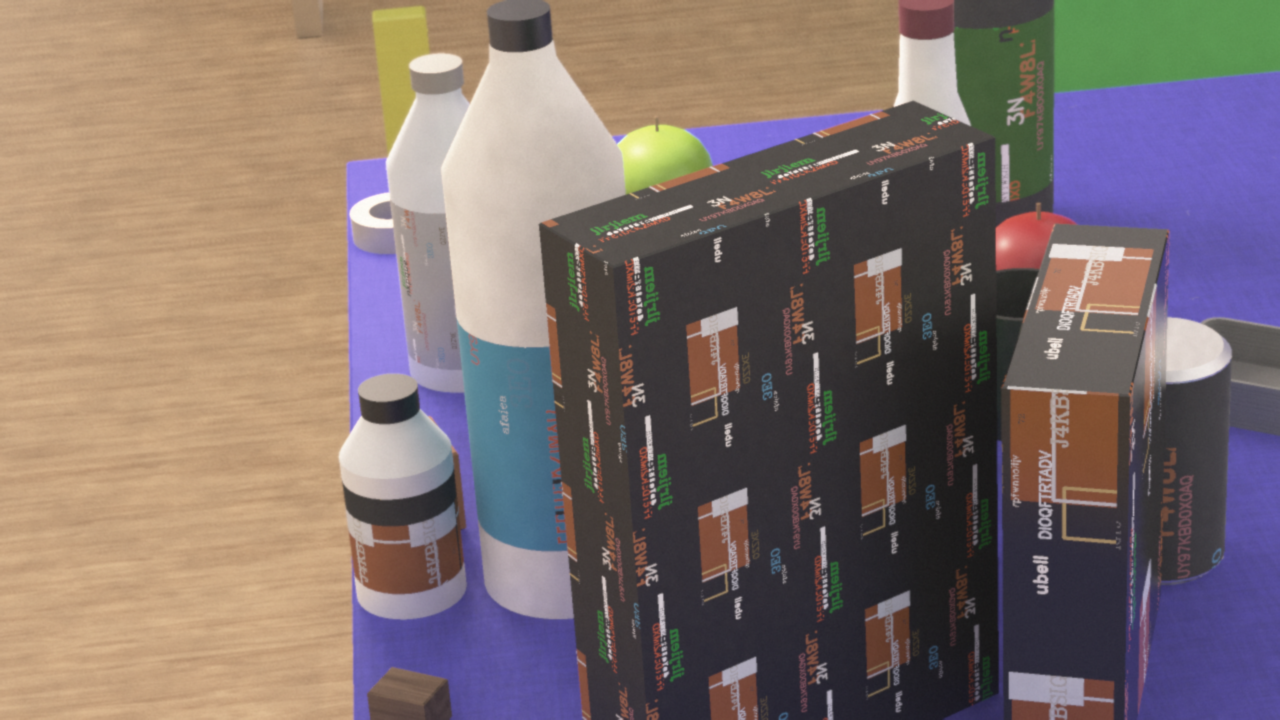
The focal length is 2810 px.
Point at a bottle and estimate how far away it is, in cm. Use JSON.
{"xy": [401, 504], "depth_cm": 140.1}
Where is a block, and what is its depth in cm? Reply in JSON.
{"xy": [409, 697], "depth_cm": 132.7}
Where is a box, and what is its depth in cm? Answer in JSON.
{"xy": [1085, 476], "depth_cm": 119.3}
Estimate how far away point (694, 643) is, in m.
1.21
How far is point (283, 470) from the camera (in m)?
3.50
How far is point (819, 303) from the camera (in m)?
1.18
